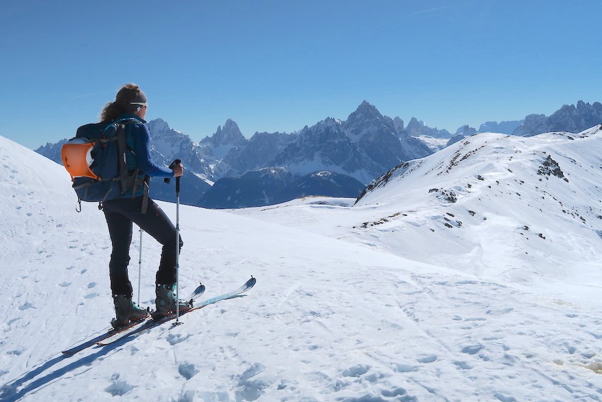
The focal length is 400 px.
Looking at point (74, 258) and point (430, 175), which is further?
point (430, 175)

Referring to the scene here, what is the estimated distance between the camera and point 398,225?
1051 inches

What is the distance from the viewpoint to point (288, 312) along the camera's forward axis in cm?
671

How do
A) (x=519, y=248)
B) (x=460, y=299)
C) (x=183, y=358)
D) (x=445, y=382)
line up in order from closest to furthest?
1. (x=445, y=382)
2. (x=183, y=358)
3. (x=460, y=299)
4. (x=519, y=248)

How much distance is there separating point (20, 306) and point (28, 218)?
230 inches

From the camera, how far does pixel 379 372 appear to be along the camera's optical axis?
4.45 meters

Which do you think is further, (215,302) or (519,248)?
(519,248)

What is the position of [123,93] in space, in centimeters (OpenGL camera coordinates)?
(-263, 159, -588)

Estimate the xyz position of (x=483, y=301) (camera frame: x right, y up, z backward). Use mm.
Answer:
(2990, -1636, -6500)

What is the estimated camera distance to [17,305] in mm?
7691

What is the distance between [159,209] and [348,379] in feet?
12.5

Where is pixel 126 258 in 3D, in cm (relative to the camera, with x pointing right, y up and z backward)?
(-272, -89, -620)

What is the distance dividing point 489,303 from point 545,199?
45.1 meters

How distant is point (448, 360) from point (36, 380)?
5.25 metres

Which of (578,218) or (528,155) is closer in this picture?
(578,218)

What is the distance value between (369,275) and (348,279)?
546 mm

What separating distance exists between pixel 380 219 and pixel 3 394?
25639 millimetres

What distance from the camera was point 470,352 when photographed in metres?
4.75

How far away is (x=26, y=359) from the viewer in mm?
5930

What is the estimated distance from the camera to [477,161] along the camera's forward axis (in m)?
59.3

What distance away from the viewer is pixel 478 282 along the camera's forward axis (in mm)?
7645

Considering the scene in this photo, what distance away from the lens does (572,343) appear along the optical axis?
15.3 ft

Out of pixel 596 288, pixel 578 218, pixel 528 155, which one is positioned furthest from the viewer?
pixel 528 155
